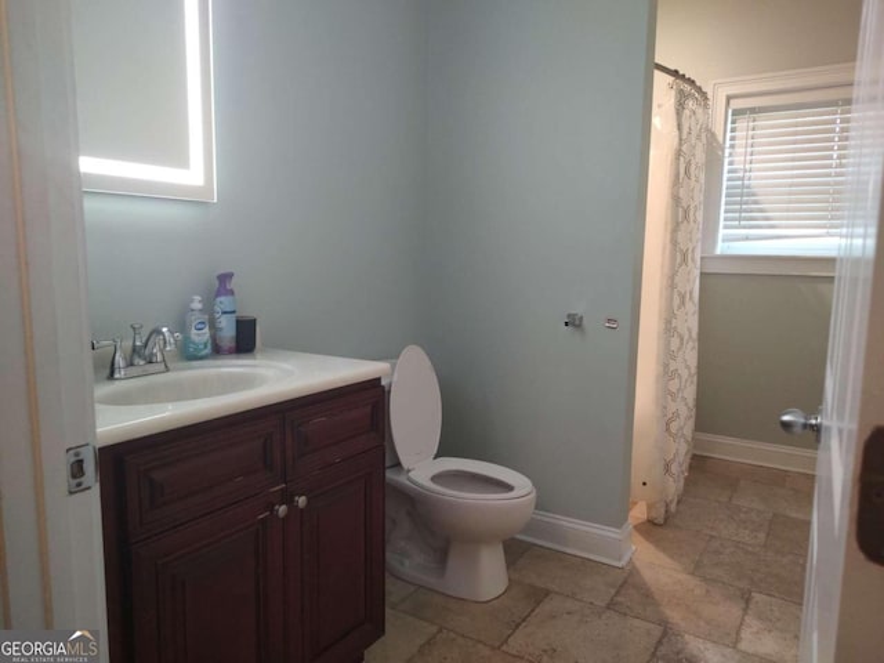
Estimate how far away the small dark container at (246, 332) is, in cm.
179.4
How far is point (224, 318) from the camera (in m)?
1.753
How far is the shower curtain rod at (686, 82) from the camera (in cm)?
263.0
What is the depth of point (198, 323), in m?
1.681
